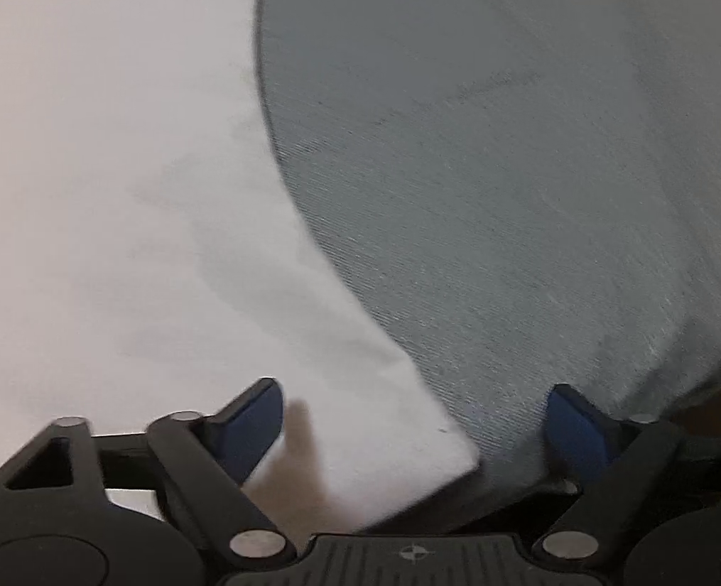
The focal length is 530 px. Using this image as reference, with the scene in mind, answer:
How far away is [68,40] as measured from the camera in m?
0.273

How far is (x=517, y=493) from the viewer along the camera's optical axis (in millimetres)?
164

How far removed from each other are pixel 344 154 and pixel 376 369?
9.5 cm

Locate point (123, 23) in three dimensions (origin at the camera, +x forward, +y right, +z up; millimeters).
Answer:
(270, -148, 159)

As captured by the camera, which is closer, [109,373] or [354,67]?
[109,373]

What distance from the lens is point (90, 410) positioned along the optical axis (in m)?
0.181

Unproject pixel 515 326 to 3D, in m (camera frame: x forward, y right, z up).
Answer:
(0.183, 0.055, -0.012)

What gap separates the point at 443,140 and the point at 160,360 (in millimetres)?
145

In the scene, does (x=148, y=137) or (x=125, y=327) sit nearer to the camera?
(x=125, y=327)

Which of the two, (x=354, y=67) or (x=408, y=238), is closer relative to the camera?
(x=408, y=238)

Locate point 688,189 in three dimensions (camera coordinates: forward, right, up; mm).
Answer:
(201, 145, 45)

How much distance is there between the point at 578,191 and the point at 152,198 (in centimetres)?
18.1

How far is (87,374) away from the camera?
18.7cm

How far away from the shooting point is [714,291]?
0.181 meters

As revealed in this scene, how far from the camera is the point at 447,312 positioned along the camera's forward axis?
0.187 m

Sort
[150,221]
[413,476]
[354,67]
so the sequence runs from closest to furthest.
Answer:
1. [413,476]
2. [150,221]
3. [354,67]

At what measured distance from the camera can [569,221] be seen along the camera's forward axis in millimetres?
199

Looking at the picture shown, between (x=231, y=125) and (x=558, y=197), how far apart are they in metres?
0.146

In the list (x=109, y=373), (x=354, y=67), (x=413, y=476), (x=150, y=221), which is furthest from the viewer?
(x=354, y=67)

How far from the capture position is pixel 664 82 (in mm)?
228

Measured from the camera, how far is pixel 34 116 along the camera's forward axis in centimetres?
24.8

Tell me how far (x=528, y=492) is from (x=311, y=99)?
0.624 feet

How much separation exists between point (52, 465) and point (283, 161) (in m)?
0.166
